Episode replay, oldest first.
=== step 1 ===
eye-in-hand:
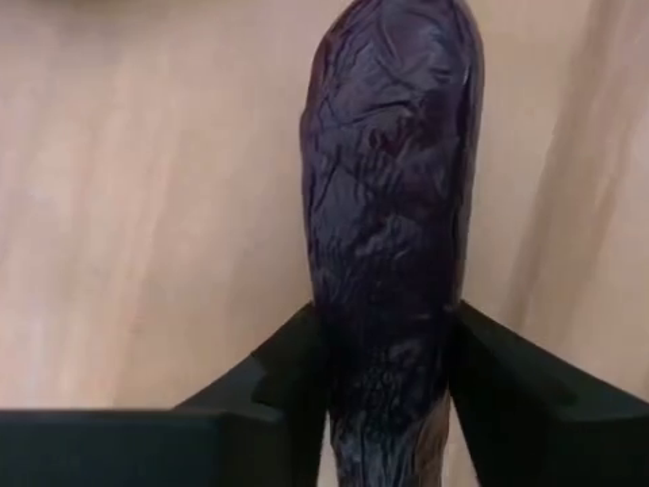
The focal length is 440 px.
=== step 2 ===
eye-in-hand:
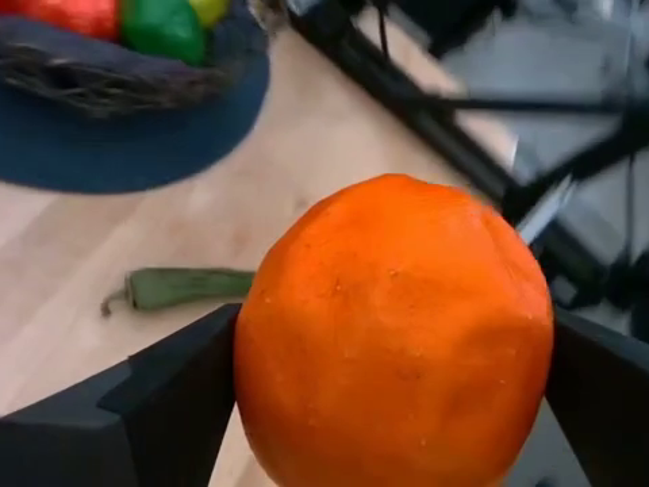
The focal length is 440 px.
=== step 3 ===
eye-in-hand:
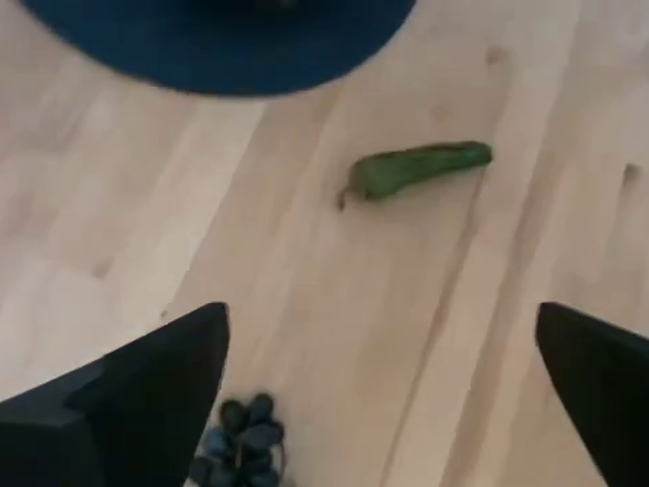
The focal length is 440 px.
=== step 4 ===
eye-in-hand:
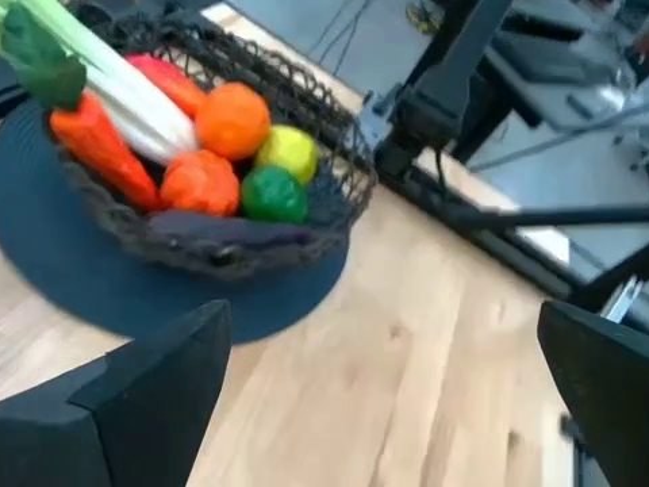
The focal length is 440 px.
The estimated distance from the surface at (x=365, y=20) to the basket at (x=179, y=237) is 123 in.
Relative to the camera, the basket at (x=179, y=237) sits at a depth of 13 in.
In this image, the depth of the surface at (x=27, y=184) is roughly 16 in.
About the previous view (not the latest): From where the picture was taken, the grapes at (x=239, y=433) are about 11 in away.
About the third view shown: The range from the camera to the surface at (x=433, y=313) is 14 in.
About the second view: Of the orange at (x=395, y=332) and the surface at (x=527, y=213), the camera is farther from the surface at (x=527, y=213).
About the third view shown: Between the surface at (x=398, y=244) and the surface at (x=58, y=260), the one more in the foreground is the surface at (x=58, y=260).
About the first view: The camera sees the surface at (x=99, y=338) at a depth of 4 in.
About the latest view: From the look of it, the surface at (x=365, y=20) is 119 in from the camera.
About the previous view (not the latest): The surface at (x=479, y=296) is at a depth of 14 in.
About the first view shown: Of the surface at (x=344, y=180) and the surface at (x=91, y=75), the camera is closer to the surface at (x=344, y=180).
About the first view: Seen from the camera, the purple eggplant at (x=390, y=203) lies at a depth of 3 in.
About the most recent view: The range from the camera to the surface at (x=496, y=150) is 108 in.
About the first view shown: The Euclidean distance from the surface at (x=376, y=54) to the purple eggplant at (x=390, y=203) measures 1 in.
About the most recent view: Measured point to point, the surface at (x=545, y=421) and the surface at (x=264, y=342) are 14 in apart.
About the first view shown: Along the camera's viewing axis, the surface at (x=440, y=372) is 3 in out.
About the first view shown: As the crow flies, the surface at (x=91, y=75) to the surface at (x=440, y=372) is 4 in.
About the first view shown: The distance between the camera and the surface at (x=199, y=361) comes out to 5 in.
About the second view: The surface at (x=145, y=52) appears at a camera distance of 15 in.
